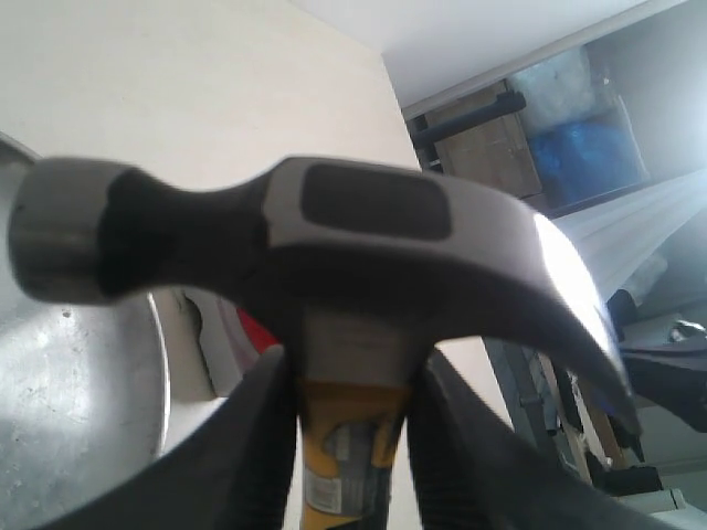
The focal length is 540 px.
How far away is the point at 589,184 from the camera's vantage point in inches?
136.23

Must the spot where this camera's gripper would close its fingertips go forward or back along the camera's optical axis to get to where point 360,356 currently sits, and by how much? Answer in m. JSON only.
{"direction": "back", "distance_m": 0.036}

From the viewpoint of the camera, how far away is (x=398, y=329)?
7.7 centimetres

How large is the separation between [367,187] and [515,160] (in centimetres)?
368.0

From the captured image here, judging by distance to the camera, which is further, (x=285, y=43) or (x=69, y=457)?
(x=285, y=43)

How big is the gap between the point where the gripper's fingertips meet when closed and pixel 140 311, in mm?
179

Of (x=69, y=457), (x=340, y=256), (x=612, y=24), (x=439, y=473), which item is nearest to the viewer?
(x=340, y=256)

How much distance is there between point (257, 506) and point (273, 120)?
44.8cm

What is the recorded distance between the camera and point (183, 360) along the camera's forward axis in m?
0.301

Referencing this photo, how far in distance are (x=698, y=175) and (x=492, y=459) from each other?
2.320m

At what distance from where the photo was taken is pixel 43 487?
21.0 centimetres

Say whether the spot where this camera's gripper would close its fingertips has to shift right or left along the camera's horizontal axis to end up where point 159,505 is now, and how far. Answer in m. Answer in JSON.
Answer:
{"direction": "left", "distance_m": 0.023}

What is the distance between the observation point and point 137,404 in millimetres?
249

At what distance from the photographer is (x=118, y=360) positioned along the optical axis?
0.251m

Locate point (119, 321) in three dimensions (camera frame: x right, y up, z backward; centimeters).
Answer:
(-10.8, -3.8, -25.6)

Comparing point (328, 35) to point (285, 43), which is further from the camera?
point (328, 35)

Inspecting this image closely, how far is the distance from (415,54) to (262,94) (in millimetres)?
632

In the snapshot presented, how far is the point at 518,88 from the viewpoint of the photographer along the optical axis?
11.795 feet

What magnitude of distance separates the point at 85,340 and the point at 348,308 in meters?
0.211

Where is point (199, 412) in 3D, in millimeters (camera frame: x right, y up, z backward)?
(-83, -94, -299)

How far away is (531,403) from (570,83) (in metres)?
2.320

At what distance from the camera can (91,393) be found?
0.781 feet

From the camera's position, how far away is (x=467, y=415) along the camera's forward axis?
87 mm

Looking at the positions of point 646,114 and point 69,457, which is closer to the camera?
point 69,457

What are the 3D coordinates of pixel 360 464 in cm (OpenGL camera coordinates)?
(0.2, -4.2, -10.2)

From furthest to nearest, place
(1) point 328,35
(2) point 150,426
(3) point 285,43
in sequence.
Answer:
(1) point 328,35 > (3) point 285,43 > (2) point 150,426

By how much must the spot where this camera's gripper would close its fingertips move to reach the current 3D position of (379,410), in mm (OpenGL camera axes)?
(3, 2, 25)
